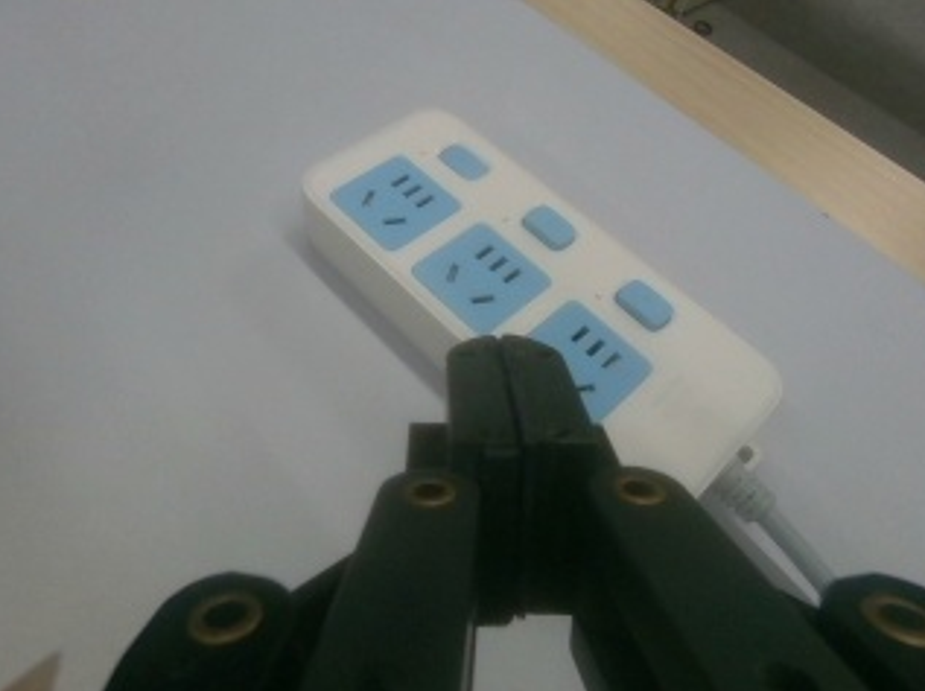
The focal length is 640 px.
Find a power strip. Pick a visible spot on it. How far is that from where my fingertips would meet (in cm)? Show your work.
Where the fingertips would meet: pixel (492, 383), depth ≈ 11.2 cm
Power strip: pixel (459, 243), depth ≈ 21.4 cm
Ahead = object depth - fingertip depth = 21.4 - 11.2 = 10.2 cm
Right of the fingertips ≈ -0.3 cm
Down from the fingertips ≈ -4.1 cm
Straight-line distance = sqrt(ahead^2 + right^2 + down^2) = sqrt(10.2^2 + (-0.3)^2 + (-4.1)^2) = 11.0 cm
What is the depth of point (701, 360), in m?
0.20
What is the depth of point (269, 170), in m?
0.26
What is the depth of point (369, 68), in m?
0.30
